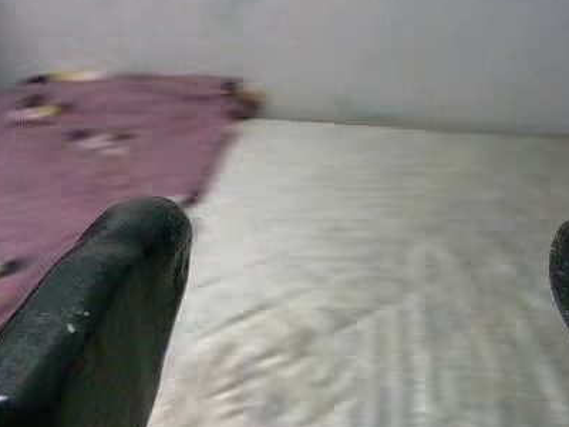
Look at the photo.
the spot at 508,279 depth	0.829 m.
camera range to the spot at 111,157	1.146 m.
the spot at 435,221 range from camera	0.980 m.
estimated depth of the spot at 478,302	0.782 m.
